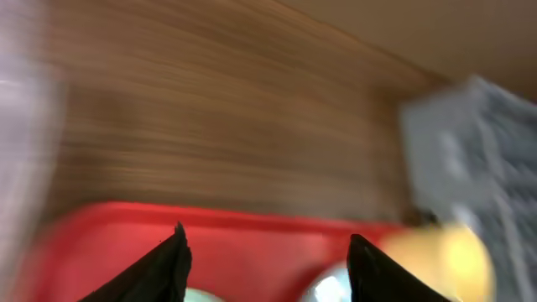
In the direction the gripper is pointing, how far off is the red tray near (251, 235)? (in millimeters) Roughly 128 mm.
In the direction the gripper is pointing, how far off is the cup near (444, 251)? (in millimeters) Roughly 126 mm.
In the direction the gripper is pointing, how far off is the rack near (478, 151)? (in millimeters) Roughly 220 mm.
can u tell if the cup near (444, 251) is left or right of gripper Right.
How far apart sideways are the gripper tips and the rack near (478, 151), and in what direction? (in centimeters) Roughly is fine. 25 cm to the right.
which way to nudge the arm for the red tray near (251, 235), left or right Left.
